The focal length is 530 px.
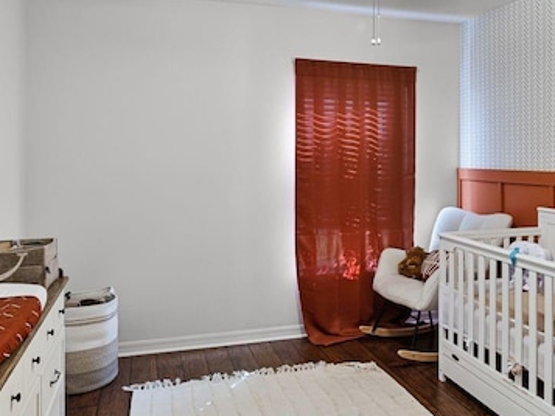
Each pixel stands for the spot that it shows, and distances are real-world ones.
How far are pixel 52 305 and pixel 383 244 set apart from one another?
250 cm

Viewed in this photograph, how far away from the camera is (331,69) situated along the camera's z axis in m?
3.69

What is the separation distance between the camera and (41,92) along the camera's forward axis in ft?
10.8

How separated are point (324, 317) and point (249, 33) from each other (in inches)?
81.3

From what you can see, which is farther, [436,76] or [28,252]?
[436,76]

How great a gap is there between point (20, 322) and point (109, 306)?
159 centimetres

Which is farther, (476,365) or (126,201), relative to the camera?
(126,201)

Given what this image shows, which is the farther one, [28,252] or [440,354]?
[440,354]

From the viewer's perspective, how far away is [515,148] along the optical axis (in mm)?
3469

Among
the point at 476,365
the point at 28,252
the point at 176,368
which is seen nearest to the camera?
the point at 28,252

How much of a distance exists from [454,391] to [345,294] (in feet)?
3.67

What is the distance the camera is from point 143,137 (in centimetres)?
346

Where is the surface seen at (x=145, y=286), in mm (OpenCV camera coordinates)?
(-856, 503, 3548)

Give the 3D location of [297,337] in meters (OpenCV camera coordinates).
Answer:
(0.15, 0.91, 3.82)

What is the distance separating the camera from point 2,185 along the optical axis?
2.81m

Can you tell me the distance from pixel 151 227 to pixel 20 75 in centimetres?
120

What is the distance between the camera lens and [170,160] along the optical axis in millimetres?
3516

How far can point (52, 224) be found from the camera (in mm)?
3382

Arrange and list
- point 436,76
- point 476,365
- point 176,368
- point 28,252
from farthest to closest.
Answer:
point 436,76, point 176,368, point 476,365, point 28,252

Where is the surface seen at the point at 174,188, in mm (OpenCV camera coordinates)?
(-676, -137, 3543)

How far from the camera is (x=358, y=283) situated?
3.86 m

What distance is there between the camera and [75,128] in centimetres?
336

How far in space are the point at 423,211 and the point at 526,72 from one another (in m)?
1.28
